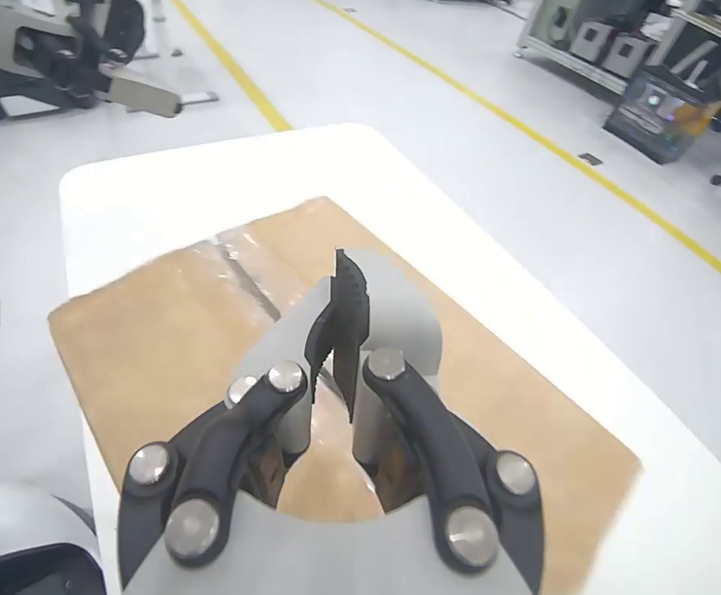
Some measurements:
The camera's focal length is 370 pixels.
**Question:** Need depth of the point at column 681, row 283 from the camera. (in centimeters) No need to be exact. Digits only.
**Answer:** 161

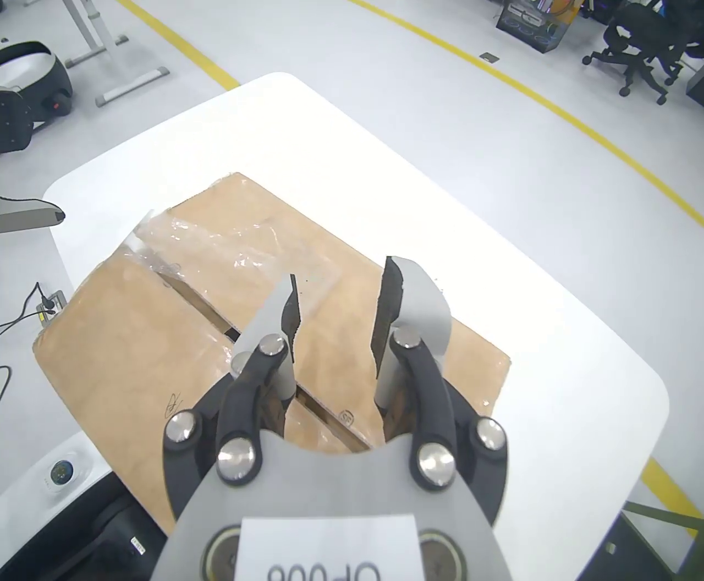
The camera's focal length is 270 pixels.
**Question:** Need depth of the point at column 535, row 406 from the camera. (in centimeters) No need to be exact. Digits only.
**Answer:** 34

